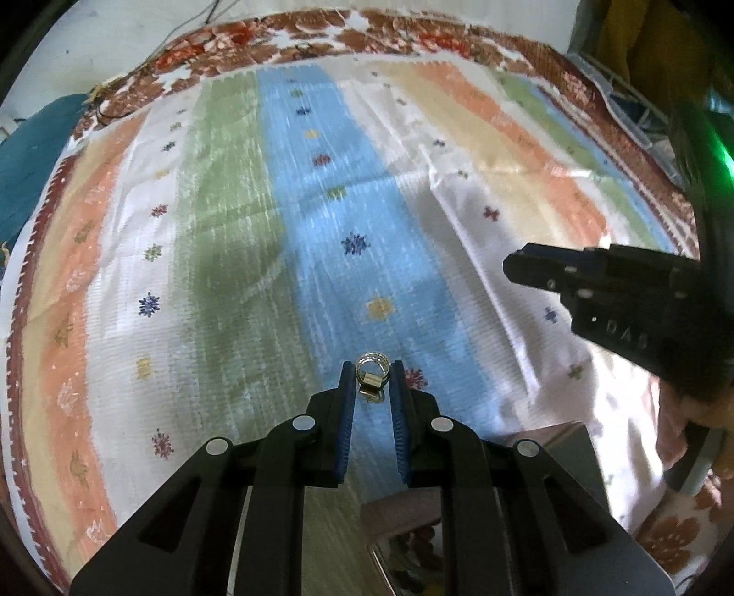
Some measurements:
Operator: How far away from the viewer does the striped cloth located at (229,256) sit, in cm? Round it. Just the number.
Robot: 22
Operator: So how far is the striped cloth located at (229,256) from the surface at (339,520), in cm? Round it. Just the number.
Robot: 22
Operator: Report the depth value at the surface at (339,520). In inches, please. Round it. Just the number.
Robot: 6
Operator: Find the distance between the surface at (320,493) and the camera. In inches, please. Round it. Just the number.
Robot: 6
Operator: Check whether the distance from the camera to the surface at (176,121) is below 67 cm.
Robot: yep
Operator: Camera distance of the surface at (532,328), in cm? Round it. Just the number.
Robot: 21
